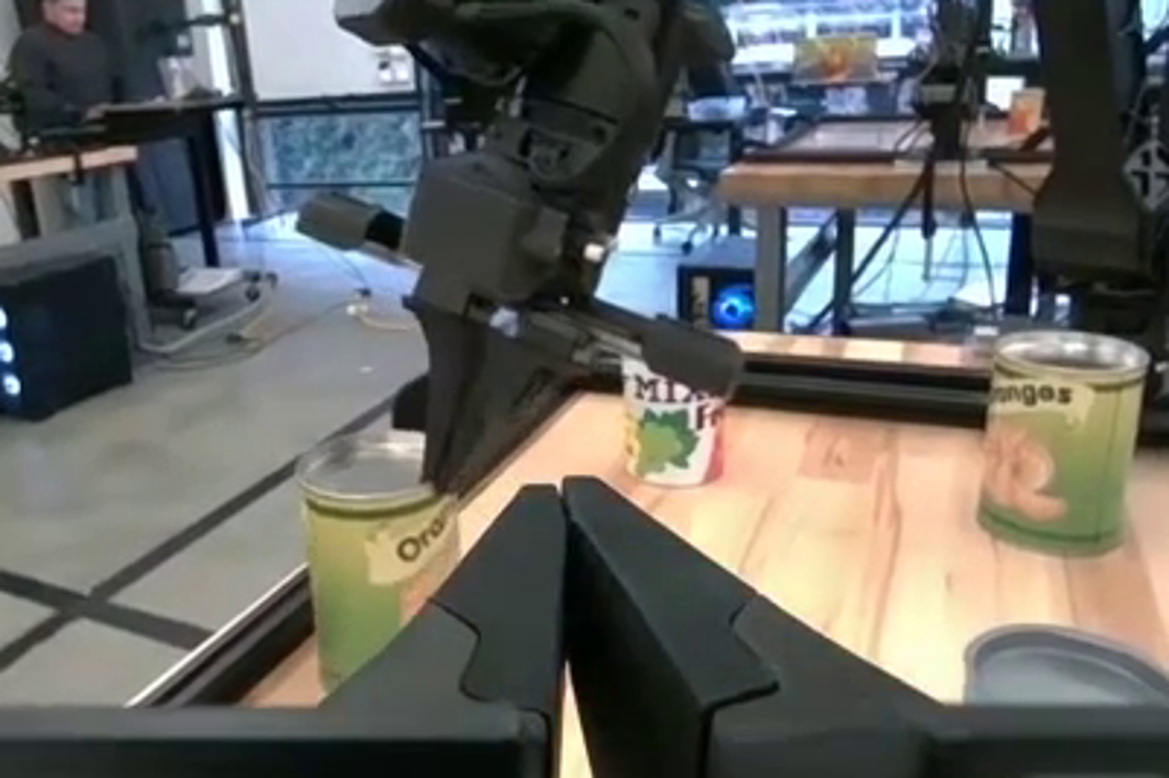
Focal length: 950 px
What's the physical length of the green can at <1071, 374>? Use millimetres. -> 114 millimetres.
Please tell me the depth of the green can at <1071, 374> as seen from the camera. Use millimetres. -> 454 millimetres.
